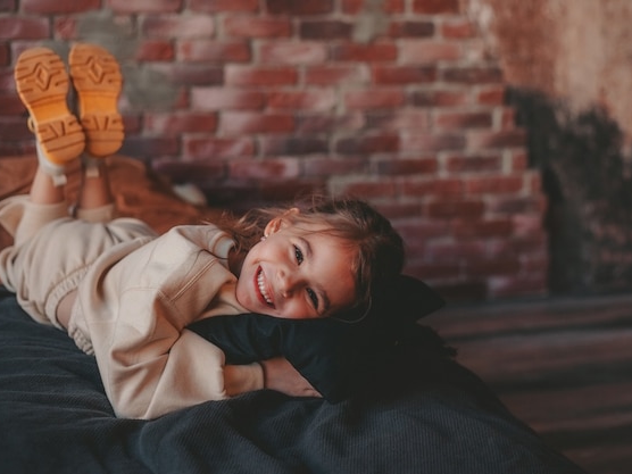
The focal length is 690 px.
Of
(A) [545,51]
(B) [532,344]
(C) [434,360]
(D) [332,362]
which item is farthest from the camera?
(A) [545,51]

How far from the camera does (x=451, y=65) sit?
2.46 metres

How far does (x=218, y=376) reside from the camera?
106cm

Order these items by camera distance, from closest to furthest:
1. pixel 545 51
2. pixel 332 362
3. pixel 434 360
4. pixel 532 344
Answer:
1. pixel 332 362
2. pixel 434 360
3. pixel 532 344
4. pixel 545 51

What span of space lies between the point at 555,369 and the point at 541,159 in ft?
3.19

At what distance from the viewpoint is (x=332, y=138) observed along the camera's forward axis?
95.5 inches

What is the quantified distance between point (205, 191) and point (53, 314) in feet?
3.39

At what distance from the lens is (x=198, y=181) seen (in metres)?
2.35

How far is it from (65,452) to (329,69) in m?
1.77

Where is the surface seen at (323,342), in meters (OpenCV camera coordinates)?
(0.01, 0.16, 1.03)

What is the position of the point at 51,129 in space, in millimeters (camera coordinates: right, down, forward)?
(-557, -228, 1455)

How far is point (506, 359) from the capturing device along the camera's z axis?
2.00 meters

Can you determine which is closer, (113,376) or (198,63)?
(113,376)

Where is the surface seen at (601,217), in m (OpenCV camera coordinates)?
(1.12, -0.08, 2.68)

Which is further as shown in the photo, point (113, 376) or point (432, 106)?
point (432, 106)

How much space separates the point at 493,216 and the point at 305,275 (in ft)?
5.34

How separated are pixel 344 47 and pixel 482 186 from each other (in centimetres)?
72

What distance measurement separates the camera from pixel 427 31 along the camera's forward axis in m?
2.42

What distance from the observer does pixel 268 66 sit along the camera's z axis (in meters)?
2.33

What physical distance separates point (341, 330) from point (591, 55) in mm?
1995

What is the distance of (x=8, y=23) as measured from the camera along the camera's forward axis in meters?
2.13

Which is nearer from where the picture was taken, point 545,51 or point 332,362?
point 332,362

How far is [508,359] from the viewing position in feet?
6.58
